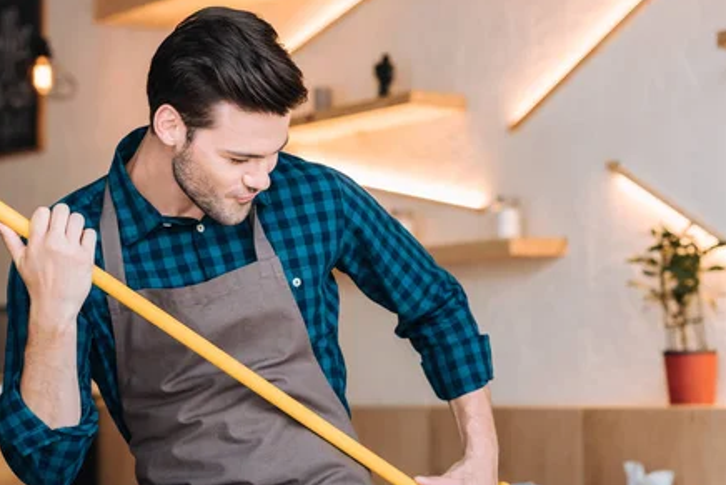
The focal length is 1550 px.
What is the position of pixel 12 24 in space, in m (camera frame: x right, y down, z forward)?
(-1.35, -0.84, 5.98)

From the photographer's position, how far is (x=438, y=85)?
409 cm

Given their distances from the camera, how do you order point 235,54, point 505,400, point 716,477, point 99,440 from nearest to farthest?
point 235,54 → point 716,477 → point 505,400 → point 99,440

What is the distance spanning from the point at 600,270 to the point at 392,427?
2.39ft

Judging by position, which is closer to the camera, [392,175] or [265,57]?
[265,57]

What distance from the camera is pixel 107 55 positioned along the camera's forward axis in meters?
5.40

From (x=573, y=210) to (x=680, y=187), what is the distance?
35cm

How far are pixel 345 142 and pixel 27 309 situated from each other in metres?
2.69

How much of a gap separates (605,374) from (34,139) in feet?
9.58

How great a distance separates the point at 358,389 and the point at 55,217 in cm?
276

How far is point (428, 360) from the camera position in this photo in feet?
6.48

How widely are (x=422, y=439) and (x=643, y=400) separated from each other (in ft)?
2.11

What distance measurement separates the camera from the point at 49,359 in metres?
1.64

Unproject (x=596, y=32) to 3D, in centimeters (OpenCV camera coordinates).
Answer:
(55, -49, 364)

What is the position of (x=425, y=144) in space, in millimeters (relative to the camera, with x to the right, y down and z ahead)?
(166, -262, 4136)

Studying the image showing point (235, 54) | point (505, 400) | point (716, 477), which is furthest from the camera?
point (505, 400)

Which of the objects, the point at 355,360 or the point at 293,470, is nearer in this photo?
the point at 293,470

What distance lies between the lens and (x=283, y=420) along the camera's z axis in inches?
70.4

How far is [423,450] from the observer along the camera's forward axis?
387 cm

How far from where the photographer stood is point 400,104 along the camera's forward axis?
3928mm

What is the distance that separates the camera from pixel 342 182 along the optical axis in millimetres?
1942

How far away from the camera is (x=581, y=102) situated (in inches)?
144

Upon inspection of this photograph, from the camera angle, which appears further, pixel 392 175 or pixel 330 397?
pixel 392 175
